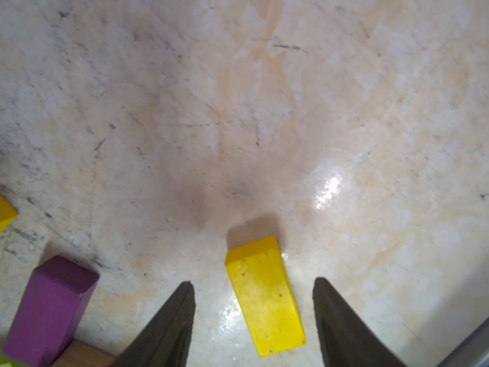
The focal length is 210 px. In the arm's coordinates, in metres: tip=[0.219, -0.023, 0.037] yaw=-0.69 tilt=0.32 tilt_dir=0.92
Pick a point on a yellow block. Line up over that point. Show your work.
Yellow block: pixel (254, 265)
Spot straight below the gripper: (253, 277)
Error right in the image ~ 0.001 m
Error up in the image ~ 0.006 m
Image right, in the arm's axes = (cos(yaw), sin(yaw)) = (cos(-0.69), sin(-0.69)) = (0.771, -0.637)
Image up, in the arm's axes = (-sin(yaw), cos(yaw)) = (0.637, 0.771)
Move = error right * image right + error up * image up = 0.001 * (0.771, -0.637) + 0.006 * (0.637, 0.771) = (0.005, 0.004) m
New position = tip + move = (0.219, -0.023) + (0.005, 0.004) = (0.224, -0.019) m
Distance to move = sqrt(0.005**2 + 0.004**2) = 0.006 m
Lined up to begin with (within 0.02 m)? 0.006 < 0.02, so yes
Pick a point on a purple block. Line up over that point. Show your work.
Purple block: pixel (61, 284)
Spot straight below the gripper: (253, 277)
Error right in the image ~ -0.104 m
Error up in the image ~ -0.006 m
Image right, in the arm's axes = (cos(yaw), sin(yaw)) = (cos(-0.69), sin(-0.69)) = (0.771, -0.637)
Image up, in the arm's axes = (-sin(yaw), cos(yaw)) = (0.637, 0.771)
Move = error right * image right + error up * image up = -0.104 * (0.771, -0.637) + (-0.006) * (0.637, 0.771) = (-0.084, 0.062) m
New position = tip + move = (0.219, -0.023) + (-0.084, 0.062) = (0.135, 0.039) m
Distance to move = sqrt((-0.084)**2 + 0.062**2) = 0.104 m
Lined up to begin with (within 0.02 m)? 0.104 >= 0.02, so no
